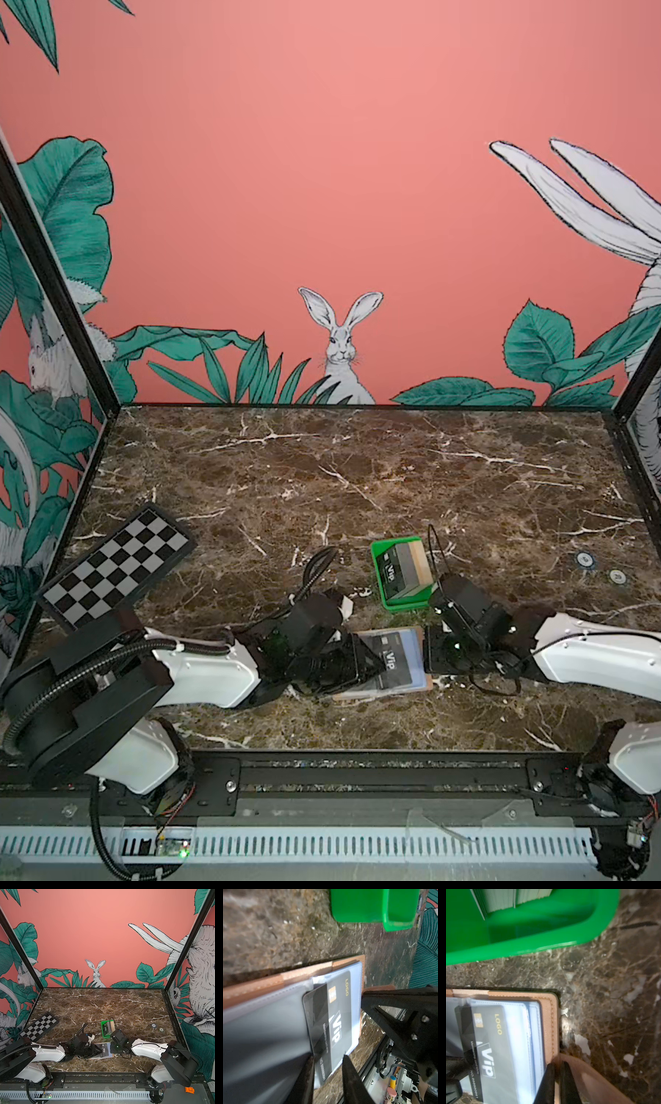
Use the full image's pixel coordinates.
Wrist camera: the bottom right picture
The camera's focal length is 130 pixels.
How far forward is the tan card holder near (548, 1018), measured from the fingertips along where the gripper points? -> 1.1 cm.
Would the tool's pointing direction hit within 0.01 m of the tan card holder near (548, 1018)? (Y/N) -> N.
